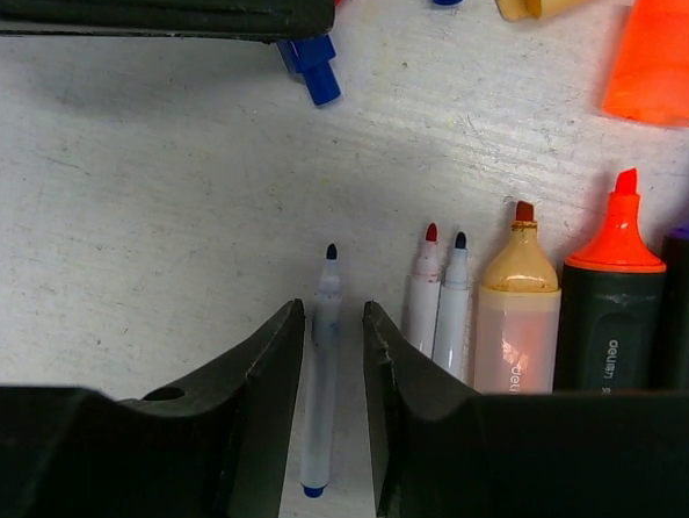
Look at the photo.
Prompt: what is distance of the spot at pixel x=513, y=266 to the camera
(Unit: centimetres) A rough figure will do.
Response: About 13 cm.

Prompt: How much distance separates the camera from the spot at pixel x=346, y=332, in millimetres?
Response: About 152 mm.

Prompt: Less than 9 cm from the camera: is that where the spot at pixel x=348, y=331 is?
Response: No.

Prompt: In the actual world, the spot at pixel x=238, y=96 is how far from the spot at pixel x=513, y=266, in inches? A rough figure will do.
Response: About 4 in.

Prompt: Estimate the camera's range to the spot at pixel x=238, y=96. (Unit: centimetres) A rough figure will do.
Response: About 14 cm.

